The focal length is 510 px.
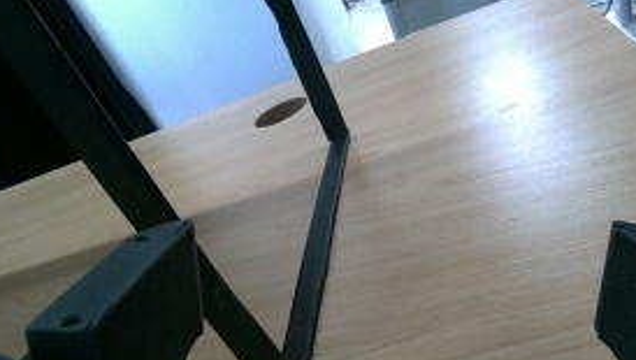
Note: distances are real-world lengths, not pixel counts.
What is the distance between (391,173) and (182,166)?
8.83 inches

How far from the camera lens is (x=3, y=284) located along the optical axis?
1.232ft

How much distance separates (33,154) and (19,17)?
1.665 metres

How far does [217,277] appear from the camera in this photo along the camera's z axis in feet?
0.473

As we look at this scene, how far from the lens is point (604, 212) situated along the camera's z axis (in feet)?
0.587

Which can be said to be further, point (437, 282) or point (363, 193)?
point (363, 193)

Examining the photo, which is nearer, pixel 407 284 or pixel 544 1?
pixel 407 284

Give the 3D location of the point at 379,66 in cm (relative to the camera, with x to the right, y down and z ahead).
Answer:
(5.3, -9.6, 43.4)

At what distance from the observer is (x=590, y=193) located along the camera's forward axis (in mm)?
191

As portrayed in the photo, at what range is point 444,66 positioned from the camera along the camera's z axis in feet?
1.214

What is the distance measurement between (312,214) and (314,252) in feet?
0.126

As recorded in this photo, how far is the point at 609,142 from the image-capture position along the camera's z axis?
21.3cm

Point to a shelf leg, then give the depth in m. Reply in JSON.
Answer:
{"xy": [321, 228], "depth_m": 0.249}

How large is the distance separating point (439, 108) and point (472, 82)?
0.108 feet

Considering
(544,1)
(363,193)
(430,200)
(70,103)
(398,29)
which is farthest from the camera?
(398,29)

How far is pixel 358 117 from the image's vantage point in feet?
1.174

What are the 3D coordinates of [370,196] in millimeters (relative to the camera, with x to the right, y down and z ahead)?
(27, 9, 259)

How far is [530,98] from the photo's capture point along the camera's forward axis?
10.85 inches
